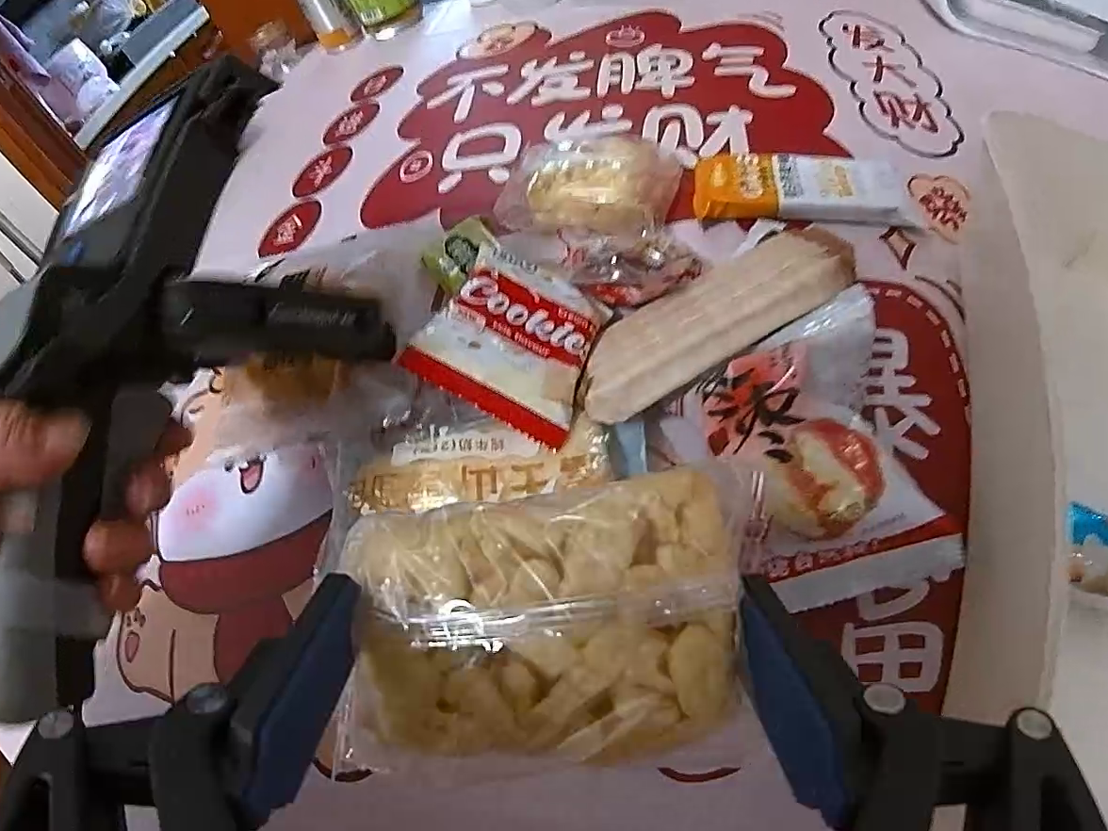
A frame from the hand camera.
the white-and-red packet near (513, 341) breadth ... 5.9 centimetres.
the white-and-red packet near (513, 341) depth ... 22.1 centimetres.
